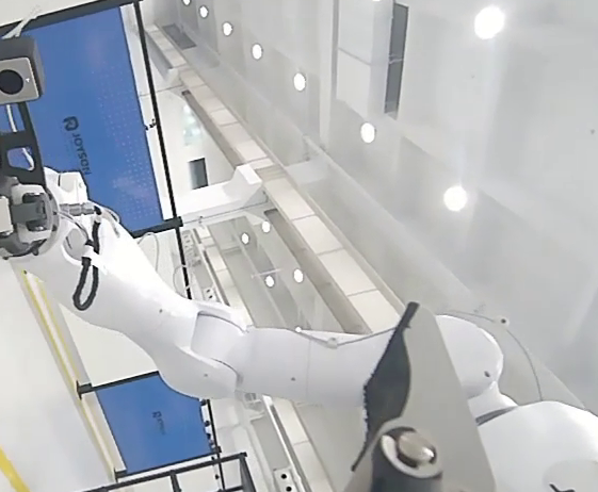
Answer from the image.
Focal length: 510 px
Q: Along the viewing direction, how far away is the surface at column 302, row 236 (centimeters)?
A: 695 cm
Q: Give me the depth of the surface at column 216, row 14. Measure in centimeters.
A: 774 cm
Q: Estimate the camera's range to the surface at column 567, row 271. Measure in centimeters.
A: 491 cm
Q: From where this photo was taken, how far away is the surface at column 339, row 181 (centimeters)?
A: 683 cm
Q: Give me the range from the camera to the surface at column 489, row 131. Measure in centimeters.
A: 515 cm
